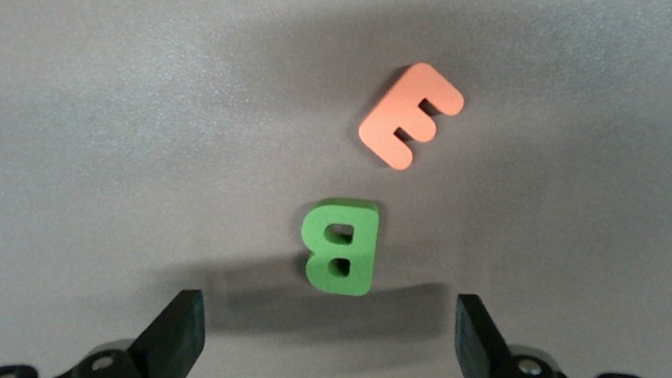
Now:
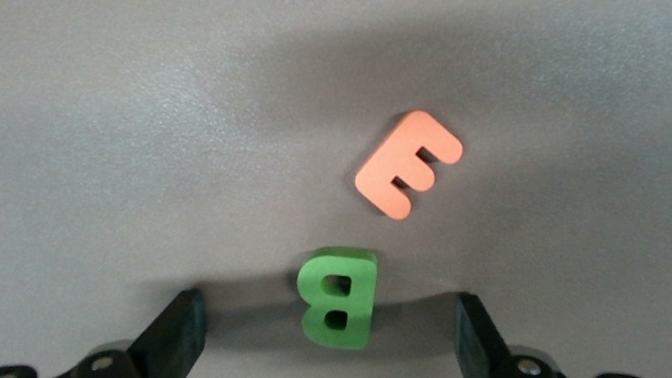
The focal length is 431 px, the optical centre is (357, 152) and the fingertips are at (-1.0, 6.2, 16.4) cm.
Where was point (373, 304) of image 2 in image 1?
[375, 253]
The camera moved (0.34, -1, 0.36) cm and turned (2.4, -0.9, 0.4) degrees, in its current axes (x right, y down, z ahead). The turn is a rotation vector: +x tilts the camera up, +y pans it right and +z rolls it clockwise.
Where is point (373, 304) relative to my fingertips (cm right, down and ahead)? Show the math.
Same point in image 1: (375, 253)
Lens distortion: small
Corrected for the turn = (375, 253) rotated by (-2.4, 0.9, -0.4) degrees = (383, 272)
Shift in y = 272 - 304 = -32 px
Pixels from centre = 272 - 152 = 120 px
Depth = (focal length * move down - pixels from centre * move ahead) / shift = (431 * (-1) - 120 * 0.36) / (-32) = (-431 - 43.2) / (-32) = -474.2 / (-32) = 14.8 cm
Right of the camera = (x - centre x) * depth / focal length = (373 - 357) * 14.8 / 431 = 0.5 cm
Down from the camera = (y - centre y) * depth / focal length = (304 - 152) * 14.8 / 431 = 5.2 cm
Offset = (right, down, depth) - fingertips = (0.5, 5.2, 14.8) - (-1.0, 6.2, 16.4) = (1.5, -1.0, -1.6) cm
Is that point where the fingertips would close? maybe
